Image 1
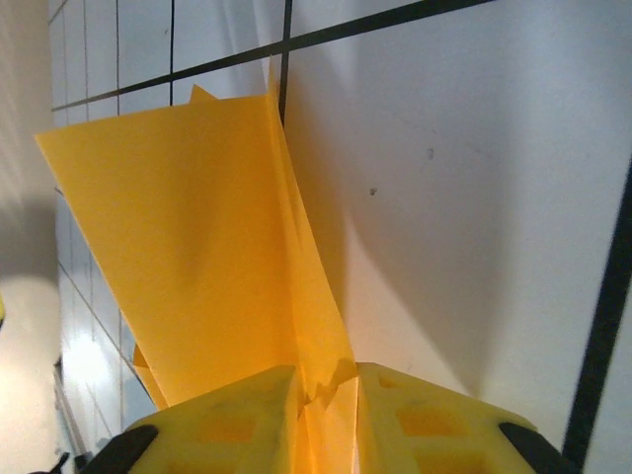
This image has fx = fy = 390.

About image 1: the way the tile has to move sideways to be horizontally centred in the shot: right.
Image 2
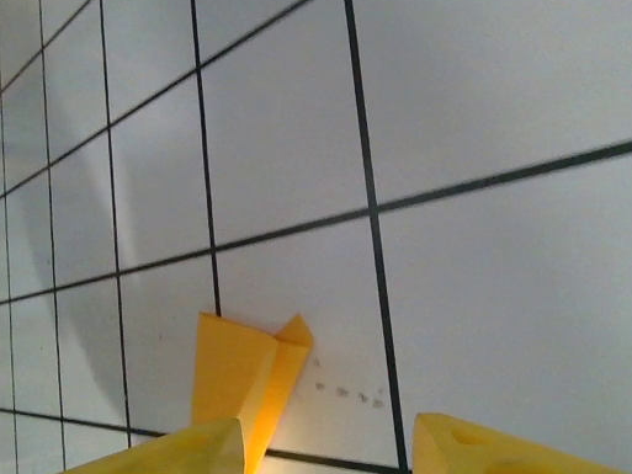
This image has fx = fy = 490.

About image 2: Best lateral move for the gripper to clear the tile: left.
